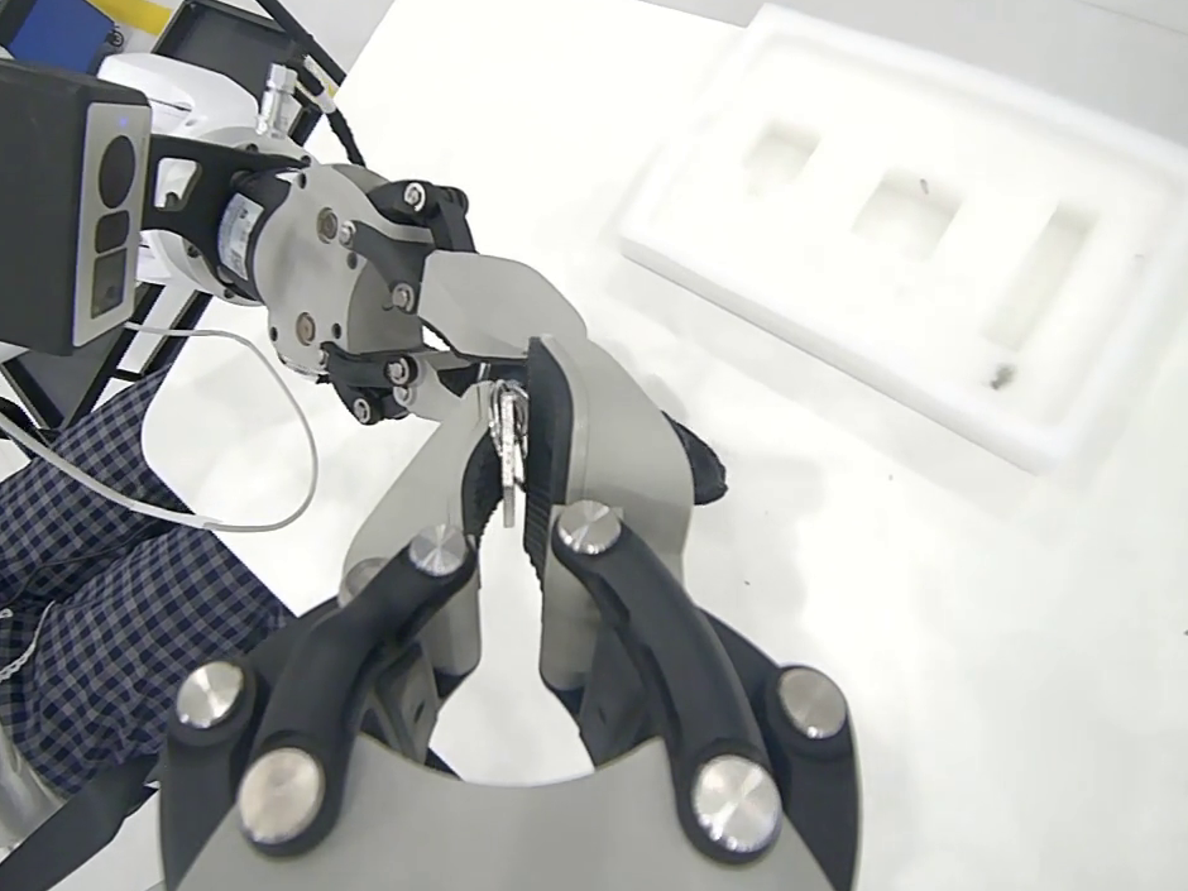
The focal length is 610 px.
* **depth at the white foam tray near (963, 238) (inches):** 14.5
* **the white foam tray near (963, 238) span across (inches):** 8.4
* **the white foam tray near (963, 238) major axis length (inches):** 12.7
